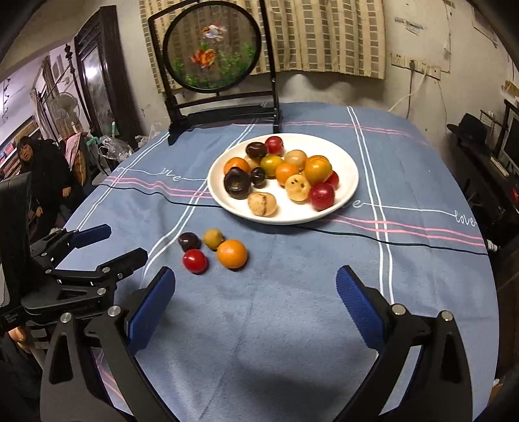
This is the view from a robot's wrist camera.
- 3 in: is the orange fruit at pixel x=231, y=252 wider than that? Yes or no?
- No
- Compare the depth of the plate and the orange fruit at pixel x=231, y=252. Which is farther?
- The plate
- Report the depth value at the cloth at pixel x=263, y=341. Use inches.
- About 6.8 in
